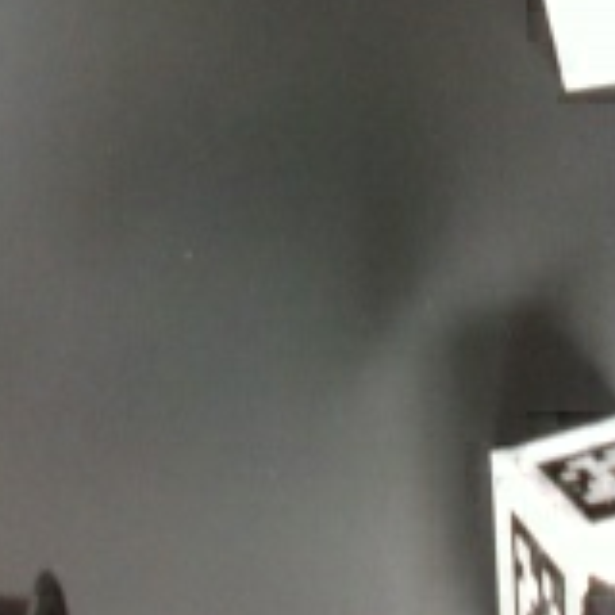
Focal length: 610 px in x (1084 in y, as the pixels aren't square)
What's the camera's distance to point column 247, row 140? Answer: About 4.6 inches from the camera.
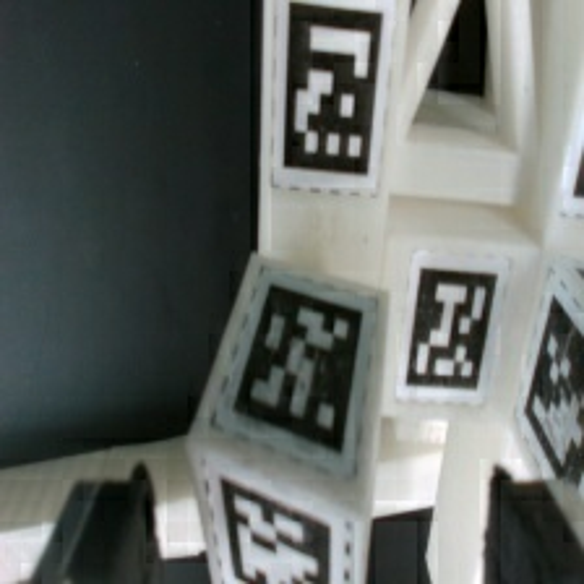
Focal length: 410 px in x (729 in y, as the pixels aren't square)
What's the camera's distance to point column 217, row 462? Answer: About 2.9 inches from the camera.
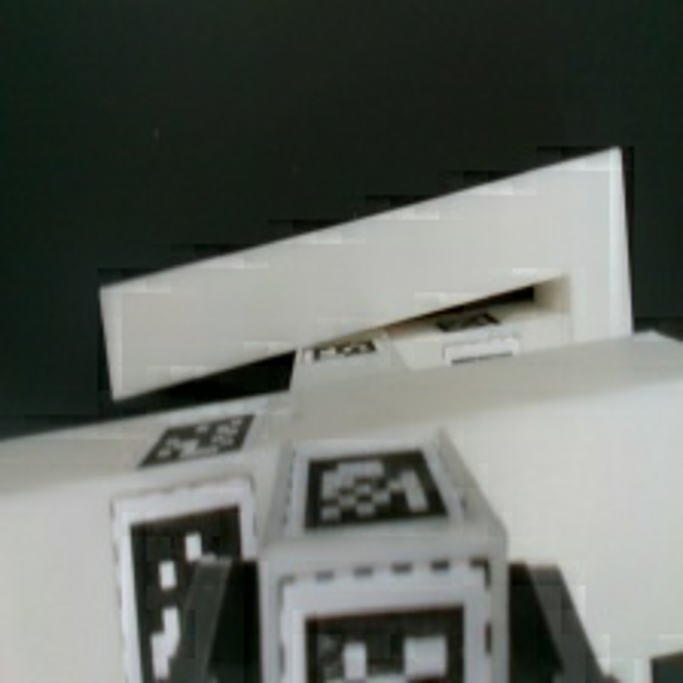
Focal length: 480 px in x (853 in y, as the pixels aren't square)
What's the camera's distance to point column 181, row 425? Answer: About 4.1 inches from the camera.
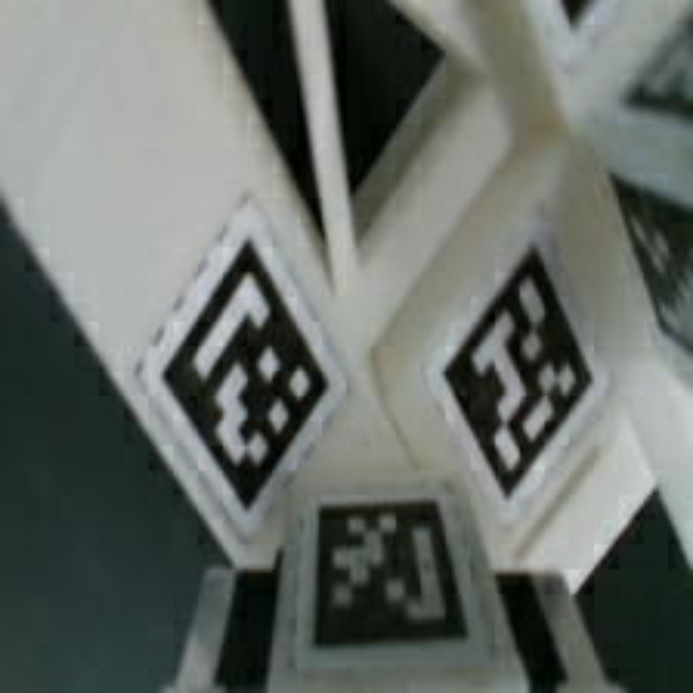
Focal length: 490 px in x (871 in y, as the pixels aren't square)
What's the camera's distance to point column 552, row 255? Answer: About 3.2 inches from the camera.
